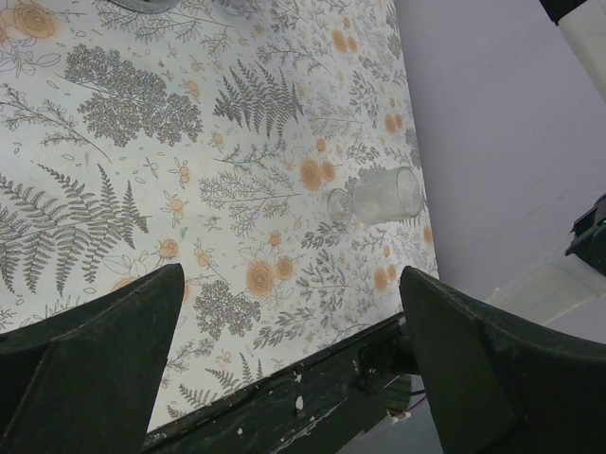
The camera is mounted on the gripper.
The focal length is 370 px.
The sideways correction needed to align the end effector with the floral cloth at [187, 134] is 111 mm to the left.
Counting only the direction the gripper points, the floral cloth is ahead of the jaw tips by 236 mm.
